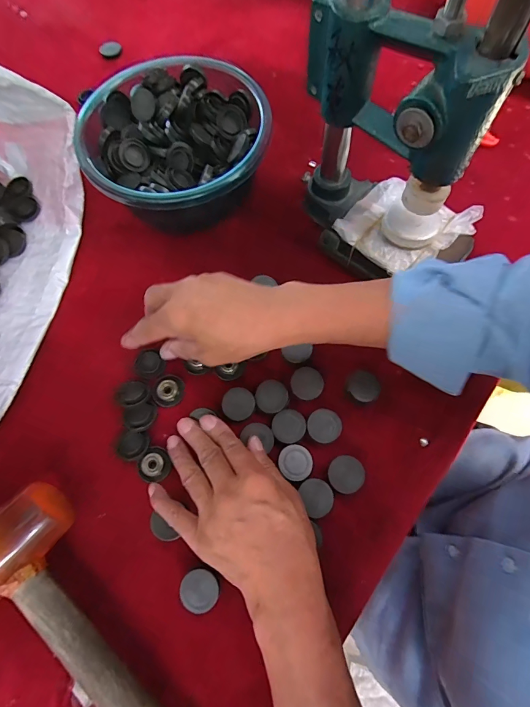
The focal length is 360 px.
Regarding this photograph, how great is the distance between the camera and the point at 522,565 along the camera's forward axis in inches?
10.34

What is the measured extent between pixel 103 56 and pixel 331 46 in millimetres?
444

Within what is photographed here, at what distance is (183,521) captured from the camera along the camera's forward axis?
0.280 m

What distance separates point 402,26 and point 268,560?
0.384 metres

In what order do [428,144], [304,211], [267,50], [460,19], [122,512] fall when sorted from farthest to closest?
[267,50] → [304,211] → [122,512] → [428,144] → [460,19]

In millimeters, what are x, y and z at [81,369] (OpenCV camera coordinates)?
(-191, 17, 371)

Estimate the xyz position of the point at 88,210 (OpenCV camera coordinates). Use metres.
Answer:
(-0.210, -0.170, 0.427)

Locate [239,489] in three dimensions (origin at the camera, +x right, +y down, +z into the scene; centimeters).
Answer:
(-1.9, 10.4, 27.3)

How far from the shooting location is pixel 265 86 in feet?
1.728

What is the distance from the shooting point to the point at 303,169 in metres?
0.462

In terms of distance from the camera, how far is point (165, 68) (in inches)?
15.73

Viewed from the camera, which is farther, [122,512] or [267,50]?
[267,50]

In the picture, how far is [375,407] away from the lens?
0.341 m

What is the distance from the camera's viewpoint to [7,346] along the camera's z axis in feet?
1.239

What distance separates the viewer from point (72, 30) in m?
0.546

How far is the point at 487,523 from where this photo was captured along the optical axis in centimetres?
32.9

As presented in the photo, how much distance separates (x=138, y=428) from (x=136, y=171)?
0.923 ft

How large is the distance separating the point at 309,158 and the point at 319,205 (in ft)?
0.327

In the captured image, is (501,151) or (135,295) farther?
(501,151)

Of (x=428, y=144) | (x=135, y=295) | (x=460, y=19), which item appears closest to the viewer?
(x=460, y=19)

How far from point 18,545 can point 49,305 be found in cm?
23.7
